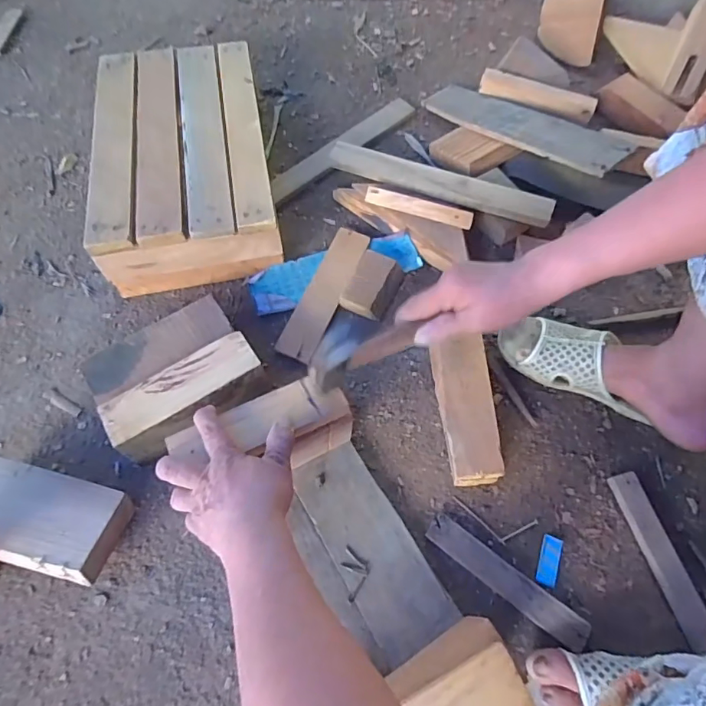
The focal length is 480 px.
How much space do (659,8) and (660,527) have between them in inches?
44.67

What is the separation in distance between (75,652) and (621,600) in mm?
539

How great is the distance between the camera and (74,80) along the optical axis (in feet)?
2.842

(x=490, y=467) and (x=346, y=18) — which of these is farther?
(x=346, y=18)

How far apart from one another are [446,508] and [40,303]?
57.7cm

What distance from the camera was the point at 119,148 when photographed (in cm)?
61.7

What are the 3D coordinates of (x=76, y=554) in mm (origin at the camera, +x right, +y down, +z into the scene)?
(-255, 186, 446)

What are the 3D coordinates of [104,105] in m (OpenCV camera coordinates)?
(-0.337, -0.336, 0.655)

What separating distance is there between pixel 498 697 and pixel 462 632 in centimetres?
5.4

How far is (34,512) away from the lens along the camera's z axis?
46.9 centimetres

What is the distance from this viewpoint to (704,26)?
2.447 ft

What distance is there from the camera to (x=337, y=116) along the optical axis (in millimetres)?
820

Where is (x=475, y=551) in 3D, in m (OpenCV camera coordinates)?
(0.125, 0.202, 0.491)

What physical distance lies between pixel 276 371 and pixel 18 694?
391mm

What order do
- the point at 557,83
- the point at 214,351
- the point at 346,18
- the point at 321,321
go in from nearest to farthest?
the point at 214,351 < the point at 321,321 < the point at 557,83 < the point at 346,18

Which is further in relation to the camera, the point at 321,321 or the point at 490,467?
the point at 321,321

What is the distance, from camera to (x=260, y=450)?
441mm

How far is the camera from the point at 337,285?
0.631 meters

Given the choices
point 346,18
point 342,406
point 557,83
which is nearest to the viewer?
point 342,406

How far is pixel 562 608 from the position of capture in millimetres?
467

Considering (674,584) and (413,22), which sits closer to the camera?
(674,584)

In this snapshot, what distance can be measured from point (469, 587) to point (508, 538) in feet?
0.211

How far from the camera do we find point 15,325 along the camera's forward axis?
2.047ft
